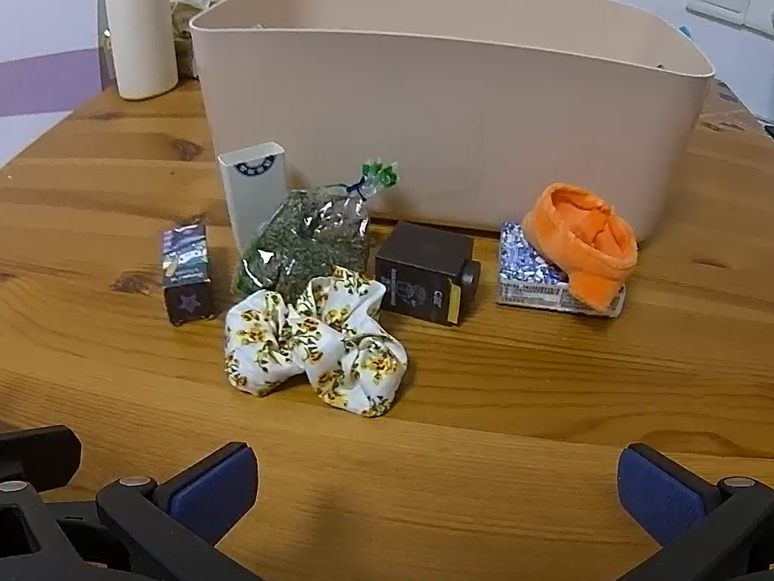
[request] If the small purple carton seen at (188,277) gets towed away from the middle of the image, which side goes last, left or right?
(A) left (B) right
[reply] (B) right
[request] Which border of the image, right or left, is farther from the small purple carton seen at (188,277)?
(A) right (B) left
[reply] (A) right
[request] From which side should air be blown at the blue-patterned packet seen at (529,277) to move it away from the photo's middle, right or left?
(A) left (B) right
[reply] (A) left
[request] Suppose a half-photo thumbnail must exclude the part of the white upright box seen at (252,193). Which half, left or right, should it show?
(A) right (B) left
[reply] (A) right
